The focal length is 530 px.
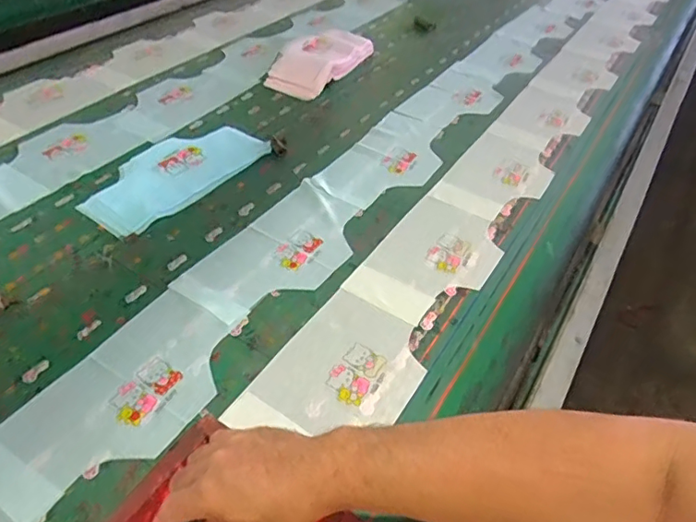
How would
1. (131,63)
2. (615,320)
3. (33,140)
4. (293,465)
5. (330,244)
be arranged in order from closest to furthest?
1. (293,465)
2. (330,244)
3. (33,140)
4. (131,63)
5. (615,320)

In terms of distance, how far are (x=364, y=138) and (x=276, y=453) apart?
75.1 centimetres

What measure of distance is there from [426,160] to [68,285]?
0.649 meters

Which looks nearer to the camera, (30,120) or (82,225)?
(82,225)

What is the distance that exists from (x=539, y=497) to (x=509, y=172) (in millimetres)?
754

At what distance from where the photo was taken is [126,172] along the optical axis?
93.8 cm

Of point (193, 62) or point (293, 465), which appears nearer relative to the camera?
point (293, 465)

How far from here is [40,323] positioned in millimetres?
698

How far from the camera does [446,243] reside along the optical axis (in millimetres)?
843

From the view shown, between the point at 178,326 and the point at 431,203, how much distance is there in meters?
0.465

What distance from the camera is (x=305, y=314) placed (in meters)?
0.723

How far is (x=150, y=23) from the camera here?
4.536 ft

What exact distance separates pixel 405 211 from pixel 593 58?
0.957m

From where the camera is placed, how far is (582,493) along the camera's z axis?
34.5 centimetres

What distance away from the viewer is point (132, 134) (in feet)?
3.423

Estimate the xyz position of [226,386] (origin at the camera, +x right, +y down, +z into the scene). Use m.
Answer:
(-0.144, 0.150, 0.632)

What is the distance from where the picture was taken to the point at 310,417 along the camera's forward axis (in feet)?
2.017

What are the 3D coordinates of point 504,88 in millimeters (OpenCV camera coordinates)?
(377, -415, 1283)

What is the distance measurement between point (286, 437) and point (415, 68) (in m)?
1.128

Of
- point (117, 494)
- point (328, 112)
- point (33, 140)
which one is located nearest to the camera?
point (117, 494)

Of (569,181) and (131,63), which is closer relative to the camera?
(569,181)

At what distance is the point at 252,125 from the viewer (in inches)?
42.04

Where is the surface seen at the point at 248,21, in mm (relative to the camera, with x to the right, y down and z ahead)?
(-289, -697, 1547)
